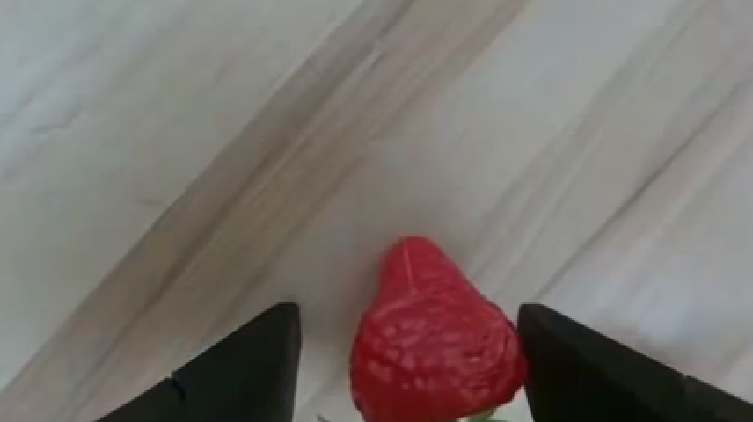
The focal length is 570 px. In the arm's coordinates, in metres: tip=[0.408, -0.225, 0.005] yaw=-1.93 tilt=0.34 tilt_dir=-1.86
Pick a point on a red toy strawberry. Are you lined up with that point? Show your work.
Red toy strawberry: at (433, 359)
Where the gripper would land: (410, 334)
Error right in the picture ≈ -0.004 m
Error up in the picture ≈ 0.005 m (as if seen from straight overhead; perspective puts the point's pixel below the landing spot)
Picture right, in the arm's axes = (cos(yaw), sin(yaw)) = (cos(-1.93), sin(-1.93)) = (-0.352, -0.936)
Picture up, in the arm's axes = (-sin(yaw), cos(yaw)) = (0.936, -0.352)
Move = error right × picture right + error up × picture up = -0.004 × (-0.352, -0.936) + 0.005 × (0.936, -0.352) = (0.006, 0.002) m
Goal = tip + move = (0.408, -0.225) + (0.006, 0.002) = (0.414, -0.223) m
Distance to move = √(0.006² + 0.002²) = 0.006 m
Lined up (within 0.02 m)? 0.006 < 0.02, so yes
